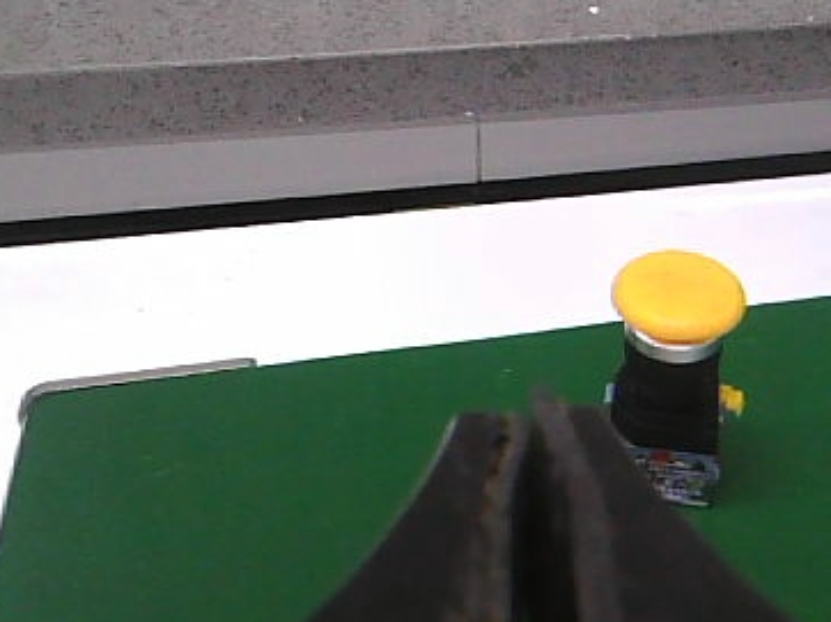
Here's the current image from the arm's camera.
**Question:** Ignore everything else; how wide is the yellow button at <673, 297>?
A) 3.5 cm
B) 1.8 cm
C) 7.0 cm
**Answer:** A)

